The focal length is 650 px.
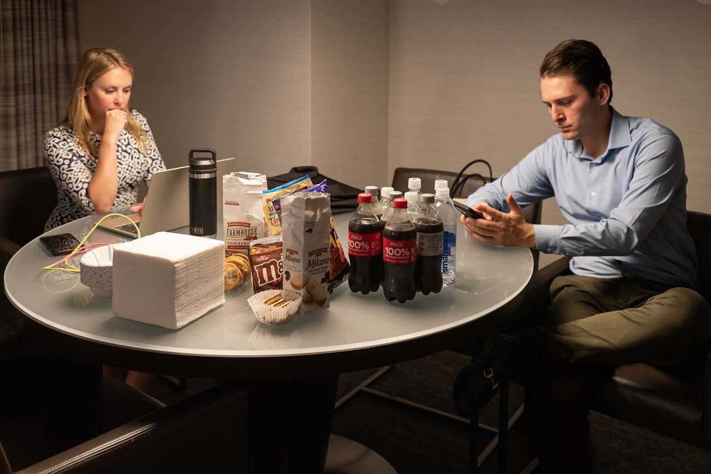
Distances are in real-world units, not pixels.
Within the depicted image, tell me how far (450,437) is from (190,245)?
4.86 ft

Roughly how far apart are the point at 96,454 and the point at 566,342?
1.25 m

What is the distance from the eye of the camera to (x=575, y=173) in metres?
2.23

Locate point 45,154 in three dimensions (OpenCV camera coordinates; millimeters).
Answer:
(-1206, -320, 2516)

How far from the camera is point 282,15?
11.0 ft

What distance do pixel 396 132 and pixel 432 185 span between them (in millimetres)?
1224

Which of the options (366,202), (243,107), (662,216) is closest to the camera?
(366,202)

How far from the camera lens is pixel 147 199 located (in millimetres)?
1833

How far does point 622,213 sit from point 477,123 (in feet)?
5.54

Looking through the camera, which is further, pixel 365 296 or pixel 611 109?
pixel 611 109

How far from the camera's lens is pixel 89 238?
1.95 meters

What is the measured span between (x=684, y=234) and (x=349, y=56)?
2069mm

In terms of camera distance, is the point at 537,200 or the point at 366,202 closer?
the point at 366,202

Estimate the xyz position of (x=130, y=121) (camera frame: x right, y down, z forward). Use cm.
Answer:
(-95, -48, 273)

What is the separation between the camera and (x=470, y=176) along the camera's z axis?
2.65 m

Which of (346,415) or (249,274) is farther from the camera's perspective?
(346,415)

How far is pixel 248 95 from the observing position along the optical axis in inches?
142

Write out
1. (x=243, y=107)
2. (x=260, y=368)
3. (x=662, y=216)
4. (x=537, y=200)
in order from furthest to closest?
(x=243, y=107)
(x=537, y=200)
(x=662, y=216)
(x=260, y=368)

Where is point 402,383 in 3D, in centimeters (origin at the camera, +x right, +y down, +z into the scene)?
(21, 63, 280)

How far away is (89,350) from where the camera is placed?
4.04ft

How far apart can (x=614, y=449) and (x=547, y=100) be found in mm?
1268

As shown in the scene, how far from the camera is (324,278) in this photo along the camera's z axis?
1.40 metres

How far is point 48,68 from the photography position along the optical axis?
3922 mm
